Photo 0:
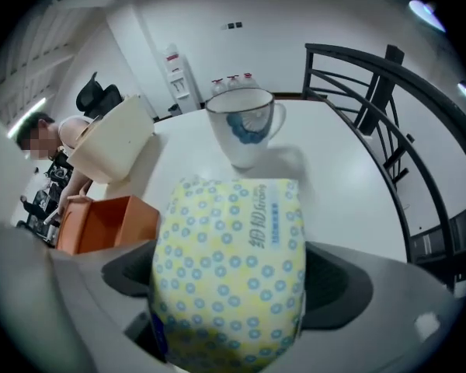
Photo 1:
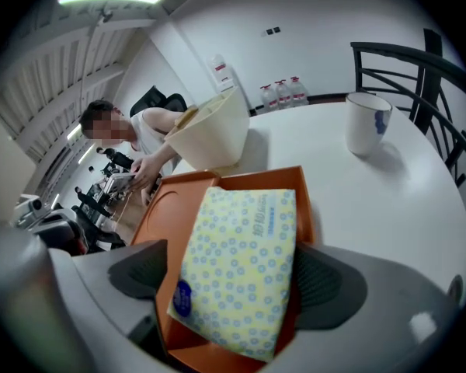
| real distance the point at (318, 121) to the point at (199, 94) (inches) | 101.2 |
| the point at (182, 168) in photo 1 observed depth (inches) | 15.5 |
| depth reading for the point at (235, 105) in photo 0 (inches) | 5.8 |
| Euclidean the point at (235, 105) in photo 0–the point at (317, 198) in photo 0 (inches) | 6.6 |
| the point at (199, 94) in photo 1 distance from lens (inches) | 77.2 |
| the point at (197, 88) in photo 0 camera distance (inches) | 67.4 |
